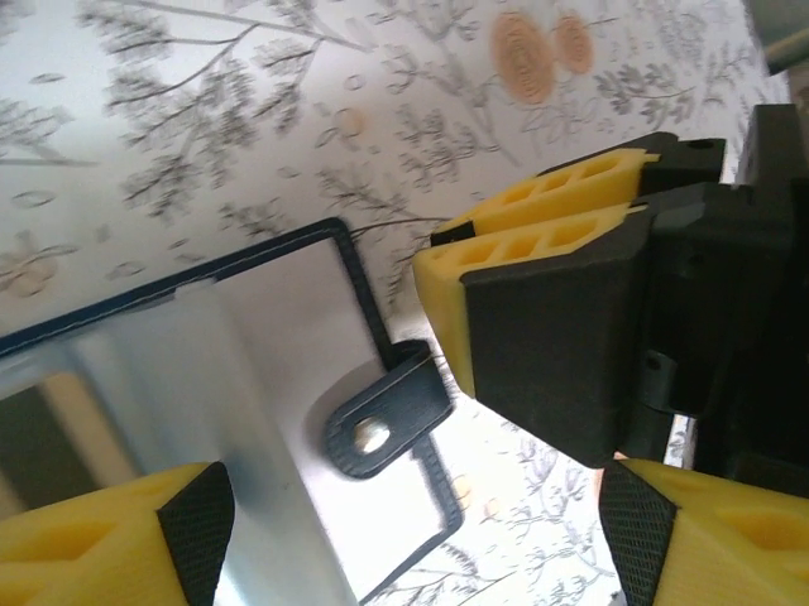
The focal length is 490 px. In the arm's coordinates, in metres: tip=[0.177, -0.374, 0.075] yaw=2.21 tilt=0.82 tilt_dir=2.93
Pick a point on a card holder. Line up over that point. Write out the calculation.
Card holder: at (254, 360)
Where the gripper would land: (327, 449)
Gap right in the image ≈ -0.018 m
Gap up in the image ≈ 0.023 m
Image right, in the arm's axes = (cos(yaw), sin(yaw)) = (cos(2.21), sin(2.21)) = (-0.597, 0.803)
Image up, in the arm's axes = (-sin(yaw), cos(yaw)) = (-0.803, -0.597)
Move = gap right × image right + gap up × image up = -0.018 × (-0.597, 0.803) + 0.023 × (-0.803, -0.597) = (-0.008, -0.028) m
Goal = tip + move = (0.177, -0.374) + (-0.008, -0.028) = (0.169, -0.402) m
Length of the move = √((-0.008)² + (-0.028)²) = 0.029 m
Lined up before the move (within 0.02 m)? 0.029 ≥ 0.02, so no
